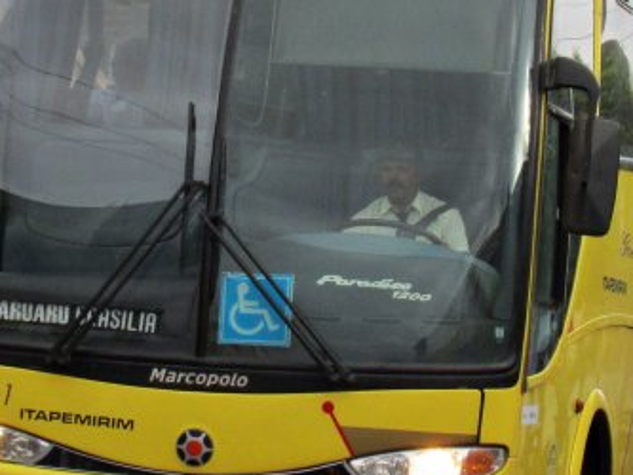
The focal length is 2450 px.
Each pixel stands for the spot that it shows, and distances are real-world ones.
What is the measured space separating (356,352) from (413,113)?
3.42ft

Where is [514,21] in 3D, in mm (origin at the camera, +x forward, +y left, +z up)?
(10138, -819, 893)

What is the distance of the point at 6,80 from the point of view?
10328 mm

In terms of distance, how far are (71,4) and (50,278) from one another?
120 cm

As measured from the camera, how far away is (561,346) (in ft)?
34.8

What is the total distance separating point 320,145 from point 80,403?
1429 millimetres

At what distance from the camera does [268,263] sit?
984 centimetres

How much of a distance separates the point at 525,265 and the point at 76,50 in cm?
209

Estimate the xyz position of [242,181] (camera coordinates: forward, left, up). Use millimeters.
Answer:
(9955, 301, 228)

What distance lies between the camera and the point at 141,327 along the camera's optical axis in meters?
9.89

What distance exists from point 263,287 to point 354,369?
1.63ft

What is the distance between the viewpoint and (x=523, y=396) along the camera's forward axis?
32.4ft

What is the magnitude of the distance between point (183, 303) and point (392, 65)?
1.31 meters

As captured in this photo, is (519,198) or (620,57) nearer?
(519,198)

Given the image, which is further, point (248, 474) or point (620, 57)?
point (620, 57)

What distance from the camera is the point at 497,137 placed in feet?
32.9

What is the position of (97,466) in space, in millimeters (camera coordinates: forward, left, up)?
(9870, 881, -923)

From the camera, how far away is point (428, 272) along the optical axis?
982cm

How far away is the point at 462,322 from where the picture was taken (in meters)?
9.81

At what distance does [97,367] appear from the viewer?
9887 millimetres
